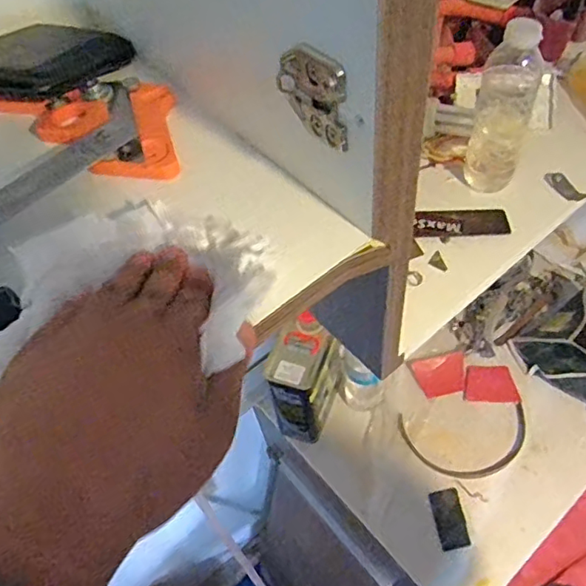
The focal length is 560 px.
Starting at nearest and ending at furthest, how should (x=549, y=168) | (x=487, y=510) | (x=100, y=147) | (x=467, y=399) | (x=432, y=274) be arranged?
(x=100, y=147) → (x=432, y=274) → (x=549, y=168) → (x=487, y=510) → (x=467, y=399)

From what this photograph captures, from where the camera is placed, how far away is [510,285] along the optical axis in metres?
1.233

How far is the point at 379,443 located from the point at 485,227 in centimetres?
63.0

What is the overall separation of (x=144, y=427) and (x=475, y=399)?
1.001 m

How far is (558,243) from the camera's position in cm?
126.1

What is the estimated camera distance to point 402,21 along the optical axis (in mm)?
238

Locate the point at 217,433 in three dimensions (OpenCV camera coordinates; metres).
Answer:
(-0.032, 0.061, 0.244)

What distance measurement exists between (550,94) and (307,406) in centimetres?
63.7

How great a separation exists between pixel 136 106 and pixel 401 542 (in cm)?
85.4

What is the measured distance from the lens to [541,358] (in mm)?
1085

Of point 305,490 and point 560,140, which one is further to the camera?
point 305,490

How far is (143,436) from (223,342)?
55mm

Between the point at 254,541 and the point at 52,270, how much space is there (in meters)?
1.538

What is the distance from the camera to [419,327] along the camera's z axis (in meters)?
0.550

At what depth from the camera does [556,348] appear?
103.9 cm

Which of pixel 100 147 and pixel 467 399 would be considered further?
pixel 467 399

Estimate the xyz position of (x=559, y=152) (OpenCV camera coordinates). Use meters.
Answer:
(0.315, -0.166, 0.635)

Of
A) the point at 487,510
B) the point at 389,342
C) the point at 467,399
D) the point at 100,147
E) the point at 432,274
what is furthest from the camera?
the point at 467,399

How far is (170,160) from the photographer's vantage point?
0.388 metres

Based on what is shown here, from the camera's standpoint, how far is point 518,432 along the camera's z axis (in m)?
1.059

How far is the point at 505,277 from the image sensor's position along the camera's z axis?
4.073 ft

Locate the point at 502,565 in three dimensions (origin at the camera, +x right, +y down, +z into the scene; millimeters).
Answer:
(359, 468, 936)
